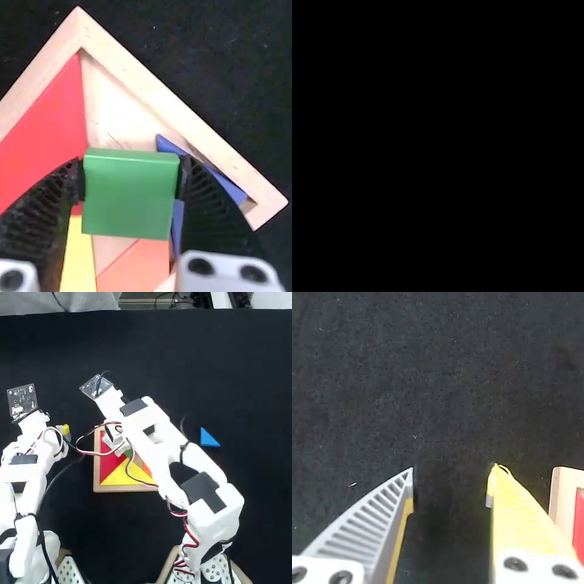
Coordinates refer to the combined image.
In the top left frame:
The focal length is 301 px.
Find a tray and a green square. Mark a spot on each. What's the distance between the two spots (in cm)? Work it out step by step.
Tray: pixel (169, 109), depth ≈ 12.4 cm
Green square: pixel (131, 194), depth ≈ 12.0 cm
Difference across the image ≈ 3.7 cm
Depth difference = 12.4 - 12.0 = 0.4 cm
Straight-line distance = sqrt(difference across the image^2 + depth difference^2) = sqrt(3.7^2 + 0.4^2) = 3.7 cm
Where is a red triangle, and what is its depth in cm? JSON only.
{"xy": [29, 152], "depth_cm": 12.5}
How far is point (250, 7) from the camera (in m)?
0.11
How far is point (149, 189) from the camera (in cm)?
11.9
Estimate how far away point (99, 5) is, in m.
0.11
